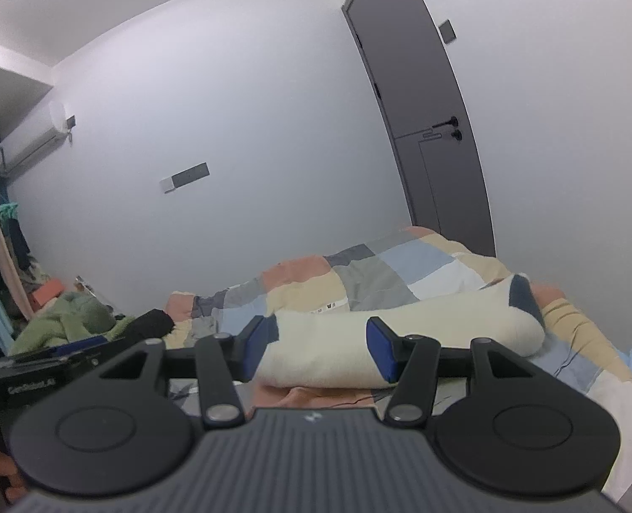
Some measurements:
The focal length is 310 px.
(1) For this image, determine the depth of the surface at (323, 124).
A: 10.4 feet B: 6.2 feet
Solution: B
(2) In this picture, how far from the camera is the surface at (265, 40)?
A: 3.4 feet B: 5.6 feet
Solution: B
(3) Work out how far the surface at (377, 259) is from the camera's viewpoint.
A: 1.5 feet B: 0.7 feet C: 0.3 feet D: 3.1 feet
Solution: D
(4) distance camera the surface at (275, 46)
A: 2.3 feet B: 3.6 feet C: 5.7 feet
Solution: C
